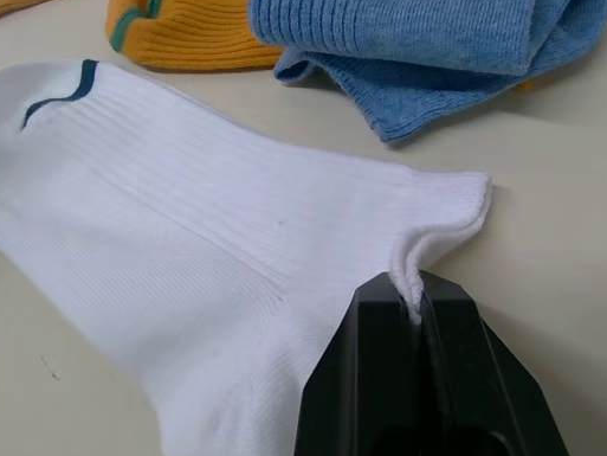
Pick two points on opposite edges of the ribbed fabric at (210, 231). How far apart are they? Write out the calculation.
Physical span ≈ 8.9 cm
Endpoints: (157, 414), (241, 128)
Span in pixels = √((241 − 157)² + (414 − 128)²) = 298 px
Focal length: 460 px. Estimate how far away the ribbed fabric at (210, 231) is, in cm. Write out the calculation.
Distance from the camera = focal length × physical span ÷ span in pixels = 460 × 8.9 ÷ 298 = 13.7 cm
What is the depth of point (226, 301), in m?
0.121
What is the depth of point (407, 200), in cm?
12.1
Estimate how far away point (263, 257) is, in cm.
12.6
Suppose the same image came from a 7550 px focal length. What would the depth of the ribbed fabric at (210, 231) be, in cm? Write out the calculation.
Distance from the camera = focal length × physical span ÷ span in pixels = 7550 × 8.9 ÷ 298 = 225.5 cm
